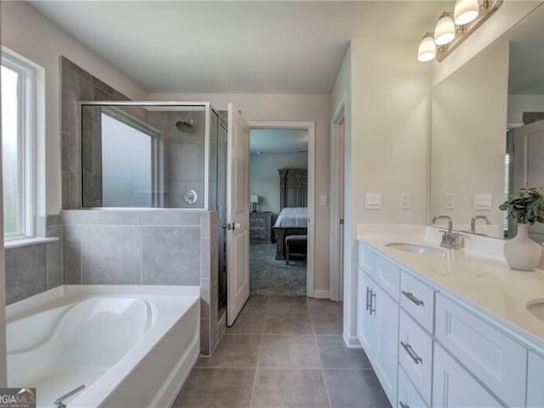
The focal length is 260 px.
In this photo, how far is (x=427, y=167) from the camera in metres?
1.94

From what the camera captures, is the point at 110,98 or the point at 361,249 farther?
the point at 110,98

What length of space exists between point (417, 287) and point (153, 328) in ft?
4.53

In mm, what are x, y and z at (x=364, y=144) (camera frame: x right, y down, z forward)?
(708, -451, 1952)

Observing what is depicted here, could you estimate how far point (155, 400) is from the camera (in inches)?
52.1

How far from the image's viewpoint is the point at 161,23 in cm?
187

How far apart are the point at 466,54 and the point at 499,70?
32 cm

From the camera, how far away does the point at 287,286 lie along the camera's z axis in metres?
3.39

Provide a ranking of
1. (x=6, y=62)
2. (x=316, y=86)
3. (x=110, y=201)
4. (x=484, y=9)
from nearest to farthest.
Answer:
(x=484, y=9) → (x=6, y=62) → (x=110, y=201) → (x=316, y=86)

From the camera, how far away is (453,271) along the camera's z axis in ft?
3.50

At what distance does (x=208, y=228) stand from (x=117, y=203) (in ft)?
2.87

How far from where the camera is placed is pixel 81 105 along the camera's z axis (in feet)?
6.98

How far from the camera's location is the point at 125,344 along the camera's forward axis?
168 cm

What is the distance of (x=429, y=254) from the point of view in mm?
1524

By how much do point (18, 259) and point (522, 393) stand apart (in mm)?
2376

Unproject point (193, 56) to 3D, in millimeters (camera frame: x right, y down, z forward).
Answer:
(-674, -1276, 2284)

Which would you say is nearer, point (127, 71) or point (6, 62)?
point (6, 62)

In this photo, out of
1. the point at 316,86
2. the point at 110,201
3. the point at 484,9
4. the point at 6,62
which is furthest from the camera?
the point at 316,86

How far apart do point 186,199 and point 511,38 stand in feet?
7.86

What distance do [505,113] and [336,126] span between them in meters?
1.61

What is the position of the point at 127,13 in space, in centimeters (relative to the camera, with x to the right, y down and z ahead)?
(-96, -127, 179)

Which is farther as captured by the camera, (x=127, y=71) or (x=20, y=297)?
(x=127, y=71)

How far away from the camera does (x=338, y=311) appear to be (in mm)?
2645
